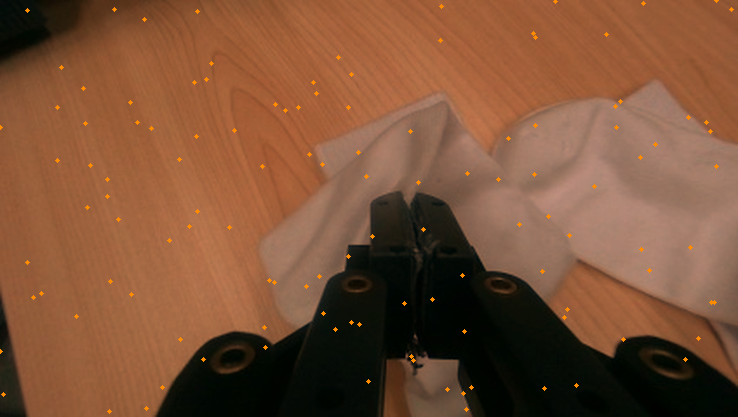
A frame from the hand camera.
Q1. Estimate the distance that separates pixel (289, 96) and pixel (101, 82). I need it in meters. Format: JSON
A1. {"answer_m": 0.100}

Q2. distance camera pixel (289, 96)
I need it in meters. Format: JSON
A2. {"answer_m": 0.195}

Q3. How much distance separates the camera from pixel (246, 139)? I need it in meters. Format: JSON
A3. {"answer_m": 0.185}

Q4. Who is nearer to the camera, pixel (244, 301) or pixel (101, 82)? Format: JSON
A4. {"answer": "pixel (244, 301)"}

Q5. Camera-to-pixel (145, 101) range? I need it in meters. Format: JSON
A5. {"answer_m": 0.194}

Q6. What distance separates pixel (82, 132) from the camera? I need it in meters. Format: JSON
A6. {"answer_m": 0.186}

